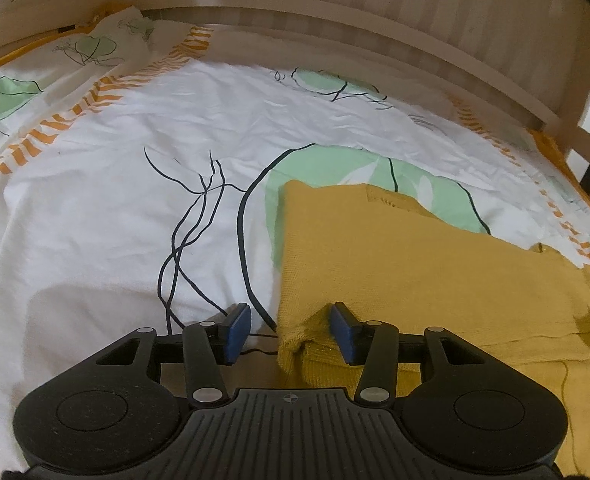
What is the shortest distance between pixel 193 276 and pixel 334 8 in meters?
0.954

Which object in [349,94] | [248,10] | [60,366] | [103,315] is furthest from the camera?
[248,10]

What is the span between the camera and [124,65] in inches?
16.61

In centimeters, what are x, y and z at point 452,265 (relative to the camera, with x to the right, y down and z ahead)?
(11.3, 1.8, 17.9)

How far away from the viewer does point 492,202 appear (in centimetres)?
26.5

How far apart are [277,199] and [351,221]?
2.27 inches

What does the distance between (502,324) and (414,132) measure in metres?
0.347

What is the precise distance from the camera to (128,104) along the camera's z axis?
301 millimetres

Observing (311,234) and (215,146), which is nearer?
(311,234)

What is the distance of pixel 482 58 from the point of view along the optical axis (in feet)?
2.329

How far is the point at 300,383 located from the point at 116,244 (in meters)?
0.128

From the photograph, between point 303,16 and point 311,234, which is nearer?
point 311,234

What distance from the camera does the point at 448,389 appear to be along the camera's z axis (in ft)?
0.187

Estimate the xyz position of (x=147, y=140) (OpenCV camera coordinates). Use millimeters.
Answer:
(-142, -98, 235)

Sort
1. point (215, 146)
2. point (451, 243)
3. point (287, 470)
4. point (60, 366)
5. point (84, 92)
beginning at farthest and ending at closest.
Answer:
1. point (84, 92)
2. point (215, 146)
3. point (451, 243)
4. point (60, 366)
5. point (287, 470)

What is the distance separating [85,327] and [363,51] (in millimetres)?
980

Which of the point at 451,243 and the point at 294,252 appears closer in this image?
the point at 294,252

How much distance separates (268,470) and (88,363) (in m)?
0.060

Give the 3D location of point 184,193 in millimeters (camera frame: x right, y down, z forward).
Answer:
(-81, -35, 195)

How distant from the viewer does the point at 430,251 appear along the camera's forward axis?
0.611 feet

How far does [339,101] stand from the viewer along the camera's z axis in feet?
1.520

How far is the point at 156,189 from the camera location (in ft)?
0.621

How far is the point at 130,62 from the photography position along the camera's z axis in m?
0.442
